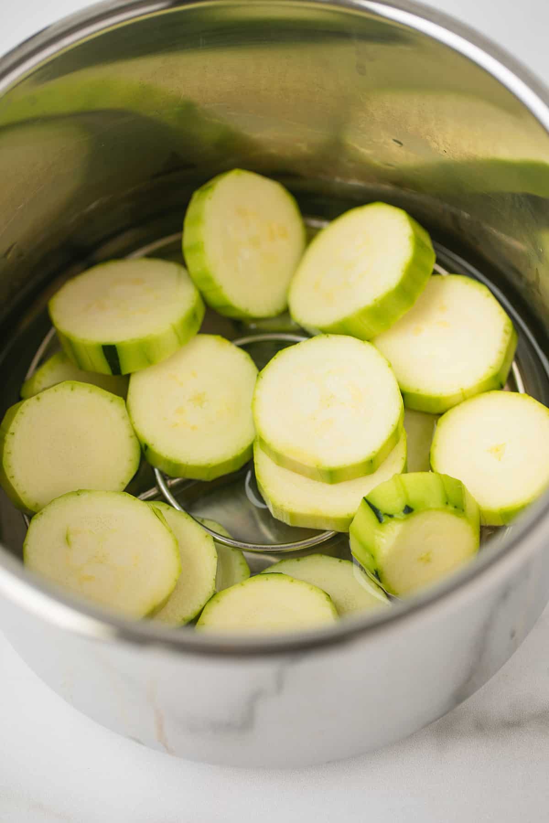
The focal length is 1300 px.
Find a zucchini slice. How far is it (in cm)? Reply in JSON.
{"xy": [105, 551], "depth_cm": 42.5}
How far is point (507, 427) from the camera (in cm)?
45.7
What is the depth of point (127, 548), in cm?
42.5
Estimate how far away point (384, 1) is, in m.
0.439
